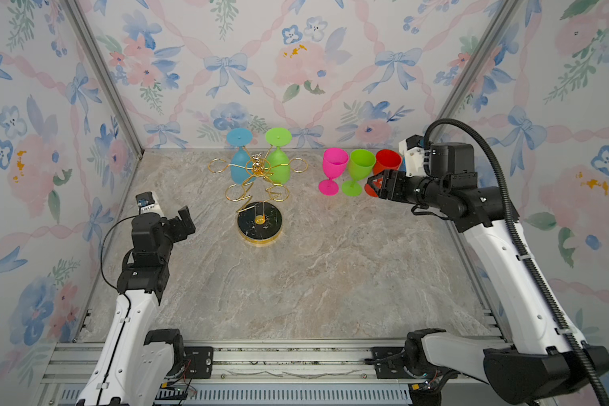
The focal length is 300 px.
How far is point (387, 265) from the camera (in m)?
0.927
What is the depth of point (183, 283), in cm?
88.8
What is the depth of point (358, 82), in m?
1.034
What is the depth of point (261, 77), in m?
1.024
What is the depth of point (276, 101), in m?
1.092
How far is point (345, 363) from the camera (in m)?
0.773
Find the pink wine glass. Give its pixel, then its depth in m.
(335, 162), 1.011 m
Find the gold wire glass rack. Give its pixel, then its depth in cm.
(259, 222), 100.0 cm
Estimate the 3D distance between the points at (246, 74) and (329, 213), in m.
0.556
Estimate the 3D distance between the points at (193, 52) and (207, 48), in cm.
4.6
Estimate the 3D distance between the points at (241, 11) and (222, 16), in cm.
5.7
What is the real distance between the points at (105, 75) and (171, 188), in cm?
43.3
